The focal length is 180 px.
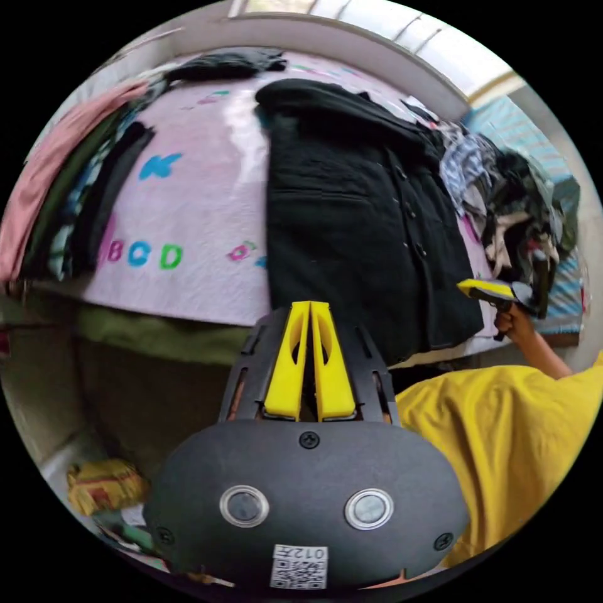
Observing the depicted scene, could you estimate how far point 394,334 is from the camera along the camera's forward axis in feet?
0.906

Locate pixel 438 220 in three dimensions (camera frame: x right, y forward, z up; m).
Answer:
(0.362, 0.365, 0.235)

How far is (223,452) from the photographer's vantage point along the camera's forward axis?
1.64 inches

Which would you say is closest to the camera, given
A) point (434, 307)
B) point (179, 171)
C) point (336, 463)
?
point (336, 463)

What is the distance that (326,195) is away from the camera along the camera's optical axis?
0.865ft

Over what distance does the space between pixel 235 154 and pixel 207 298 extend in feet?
0.938

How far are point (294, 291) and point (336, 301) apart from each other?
6.4 cm

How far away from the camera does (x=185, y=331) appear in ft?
0.701

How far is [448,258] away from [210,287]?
536 millimetres

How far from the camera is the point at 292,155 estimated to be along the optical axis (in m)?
0.260

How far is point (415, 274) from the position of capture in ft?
0.990

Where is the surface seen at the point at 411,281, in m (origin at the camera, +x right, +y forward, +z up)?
(0.200, 0.294, 0.049)

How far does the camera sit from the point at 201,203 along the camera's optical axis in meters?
0.229

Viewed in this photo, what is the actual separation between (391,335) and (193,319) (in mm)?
305

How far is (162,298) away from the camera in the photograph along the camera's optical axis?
0.655 feet

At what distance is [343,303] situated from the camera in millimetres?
260

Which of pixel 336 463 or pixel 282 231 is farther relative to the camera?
pixel 282 231

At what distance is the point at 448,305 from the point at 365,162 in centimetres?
37.6

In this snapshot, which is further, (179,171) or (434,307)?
(434,307)

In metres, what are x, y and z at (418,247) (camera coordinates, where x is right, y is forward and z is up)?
(0.235, 0.312, 0.123)

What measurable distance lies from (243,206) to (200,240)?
90mm

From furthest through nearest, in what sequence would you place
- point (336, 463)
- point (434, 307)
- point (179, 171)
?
point (434, 307)
point (179, 171)
point (336, 463)
